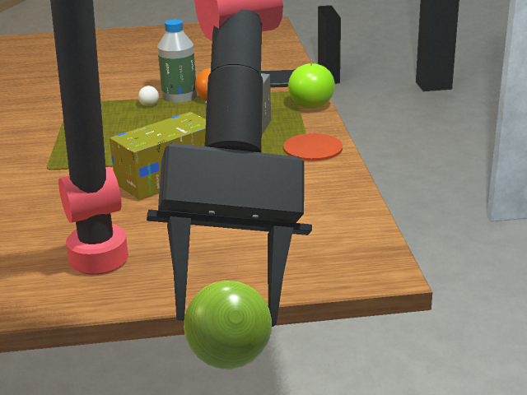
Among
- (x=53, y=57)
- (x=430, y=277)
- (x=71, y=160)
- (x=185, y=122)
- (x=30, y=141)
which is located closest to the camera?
(x=71, y=160)

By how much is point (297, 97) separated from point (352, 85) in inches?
92.16

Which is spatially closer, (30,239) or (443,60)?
(30,239)

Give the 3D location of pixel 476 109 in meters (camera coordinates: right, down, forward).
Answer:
(0.854, -0.352, 3.417)

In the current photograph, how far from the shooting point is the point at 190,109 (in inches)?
56.98

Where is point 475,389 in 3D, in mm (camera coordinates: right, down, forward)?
(489, 443, 1962)

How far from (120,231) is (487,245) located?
1708 mm

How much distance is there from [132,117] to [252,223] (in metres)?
0.808

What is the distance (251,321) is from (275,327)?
5.272 feet

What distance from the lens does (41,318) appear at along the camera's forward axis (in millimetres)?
933

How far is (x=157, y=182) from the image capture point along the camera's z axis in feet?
3.846

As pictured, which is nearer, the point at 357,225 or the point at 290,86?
the point at 357,225

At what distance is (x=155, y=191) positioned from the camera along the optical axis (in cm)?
117.5

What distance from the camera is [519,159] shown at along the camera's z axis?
2.537 metres

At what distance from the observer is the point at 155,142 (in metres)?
1.153

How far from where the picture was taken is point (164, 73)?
1.458 metres

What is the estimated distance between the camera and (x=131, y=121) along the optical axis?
4.618 ft
